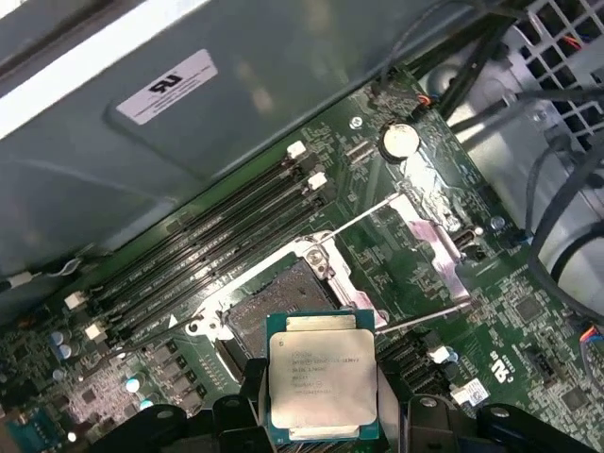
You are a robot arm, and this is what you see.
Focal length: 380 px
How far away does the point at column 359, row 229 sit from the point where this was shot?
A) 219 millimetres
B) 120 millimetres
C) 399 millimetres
A) 219 millimetres
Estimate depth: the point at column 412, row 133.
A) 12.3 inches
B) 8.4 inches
B) 8.4 inches
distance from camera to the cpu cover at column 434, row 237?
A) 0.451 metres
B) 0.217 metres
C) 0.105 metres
B) 0.217 metres
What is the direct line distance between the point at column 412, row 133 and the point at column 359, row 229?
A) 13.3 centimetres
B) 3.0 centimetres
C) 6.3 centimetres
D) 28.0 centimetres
C) 6.3 centimetres
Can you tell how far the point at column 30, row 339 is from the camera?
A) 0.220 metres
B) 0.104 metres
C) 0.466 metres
A) 0.220 metres
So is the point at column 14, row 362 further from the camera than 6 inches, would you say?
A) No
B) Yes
B) Yes
